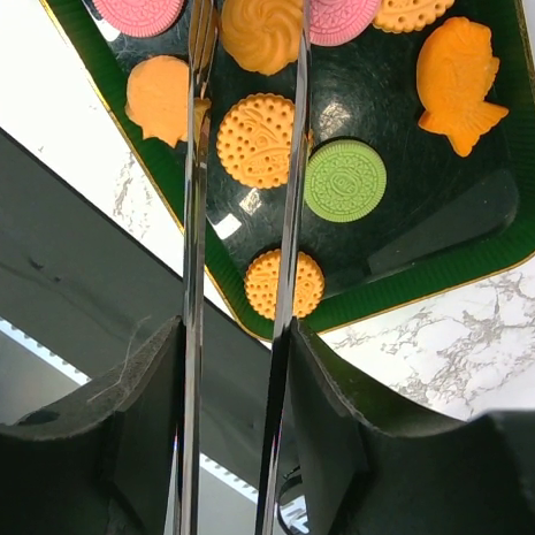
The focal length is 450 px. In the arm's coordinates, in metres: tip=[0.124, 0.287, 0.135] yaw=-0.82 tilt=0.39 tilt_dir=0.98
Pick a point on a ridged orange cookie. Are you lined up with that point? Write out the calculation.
Ridged orange cookie: pixel (406, 10)
Where the gripper would land: (255, 205)
Offset right in the image ≈ 0.065 m
Offset up in the image ≈ 0.096 m
Image right, in the arm's axes = (cos(yaw), sin(yaw)) = (cos(-0.82), sin(-0.82)) = (0.682, -0.731)
Image up, in the arm's axes = (-sin(yaw), cos(yaw)) = (0.731, 0.682)
Move = offset right · image right + offset up · image up = 0.065 · (0.682, -0.731) + 0.096 · (0.731, 0.682) = (0.115, 0.018) m
New position = tip + move = (0.124, 0.287) + (0.115, 0.018) = (0.239, 0.305) m
Distance to move = √(0.115² + 0.018²) = 0.116 m
Lined up (within 0.02 m)? 0.116 ≥ 0.02, so no
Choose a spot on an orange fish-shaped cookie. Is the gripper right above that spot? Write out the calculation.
Orange fish-shaped cookie: pixel (457, 68)
Where the gripper would land: (255, 205)
Offset right in the image ≈ 0.090 m
Offset up in the image ≈ 0.073 m
Image right, in the arm's axes = (cos(yaw), sin(yaw)) = (cos(-0.82), sin(-0.82)) = (0.682, -0.731)
Image up, in the arm's axes = (-sin(yaw), cos(yaw)) = (0.731, 0.682)
Move = offset right · image right + offset up · image up = 0.090 · (0.682, -0.731) + 0.073 · (0.731, 0.682) = (0.115, -0.016) m
New position = tip + move = (0.124, 0.287) + (0.115, -0.016) = (0.239, 0.271) m
Distance to move = √(0.115² + (-0.016)²) = 0.116 m
Lined up (within 0.02 m)? 0.116 ≥ 0.02, so no
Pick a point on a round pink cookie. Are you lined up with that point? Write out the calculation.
Round pink cookie: pixel (138, 13)
Where the gripper would land: (255, 205)
Offset right in the image ≈ -0.054 m
Offset up in the image ≈ 0.096 m
Image right, in the arm's axes = (cos(yaw), sin(yaw)) = (cos(-0.82), sin(-0.82)) = (0.682, -0.731)
Image up, in the arm's axes = (-sin(yaw), cos(yaw)) = (0.731, 0.682)
Move = offset right · image right + offset up · image up = -0.054 · (0.682, -0.731) + 0.096 · (0.731, 0.682) = (0.033, 0.105) m
New position = tip + move = (0.124, 0.287) + (0.033, 0.105) = (0.157, 0.392) m
Distance to move = √(0.033² + 0.105²) = 0.110 m
Lined up (within 0.02 m)? 0.110 ≥ 0.02, so no
